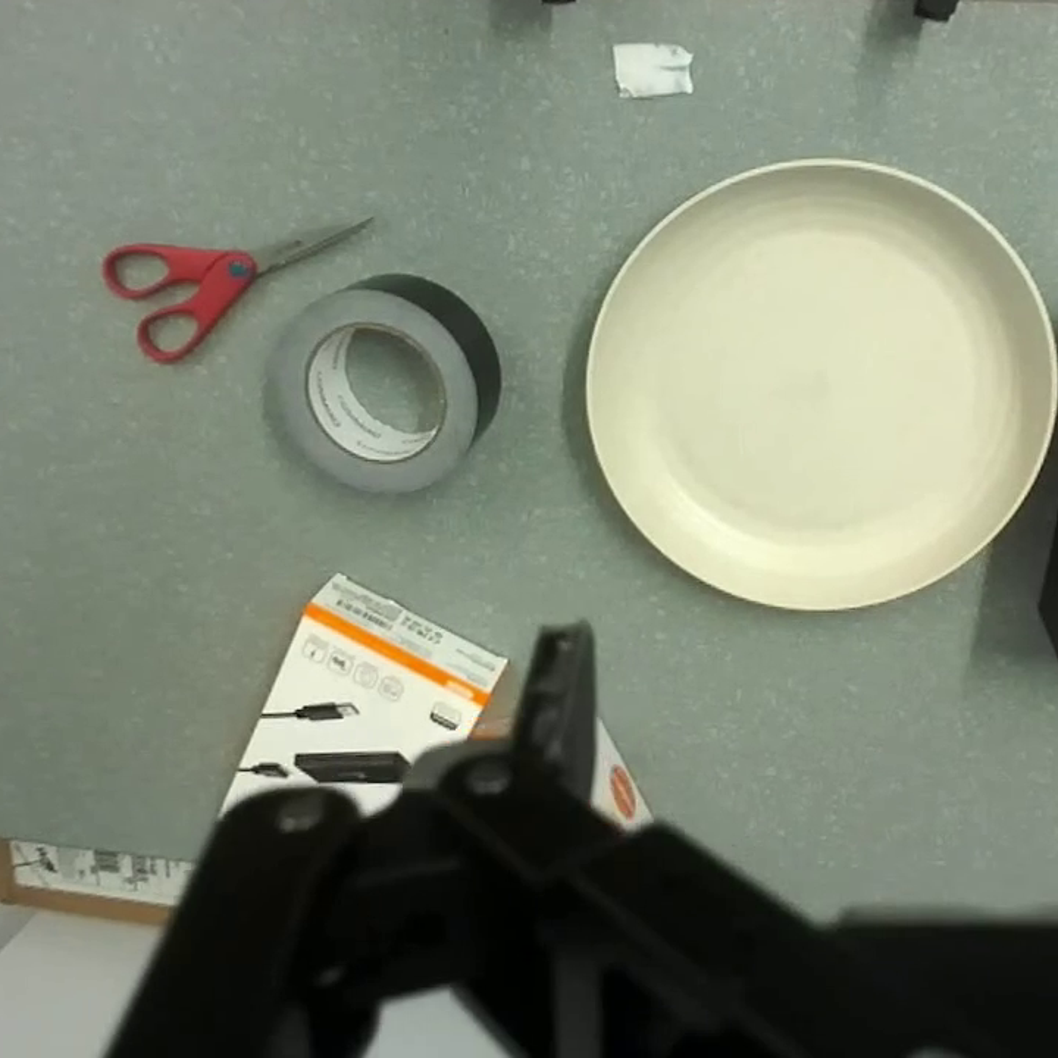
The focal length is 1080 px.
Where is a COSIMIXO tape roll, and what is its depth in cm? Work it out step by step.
Location: (376, 457)
Edges: (316, 464), (454, 294)
Size in pixels = √((454 − 316)² + (464 − 294)²) = 219 px
Physical size ≈ 12.7 cm
Distance from the camera = focal length × physical size / size in pixels = 1080 × 12.7 / 219 = 62.6 cm
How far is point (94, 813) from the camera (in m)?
0.811
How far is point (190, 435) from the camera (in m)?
0.680
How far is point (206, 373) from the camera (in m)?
0.663
